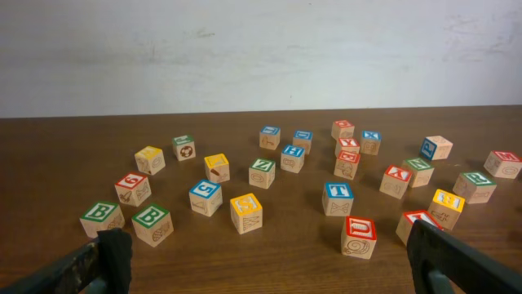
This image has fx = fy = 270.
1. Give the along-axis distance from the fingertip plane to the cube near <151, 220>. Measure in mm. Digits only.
153
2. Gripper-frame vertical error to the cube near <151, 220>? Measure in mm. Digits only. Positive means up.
-127
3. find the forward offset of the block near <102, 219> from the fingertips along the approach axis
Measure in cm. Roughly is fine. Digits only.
15
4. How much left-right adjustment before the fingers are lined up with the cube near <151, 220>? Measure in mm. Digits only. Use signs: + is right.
-120
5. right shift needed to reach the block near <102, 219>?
Nope.
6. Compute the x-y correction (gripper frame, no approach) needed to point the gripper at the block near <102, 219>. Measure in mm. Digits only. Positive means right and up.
-175, -126
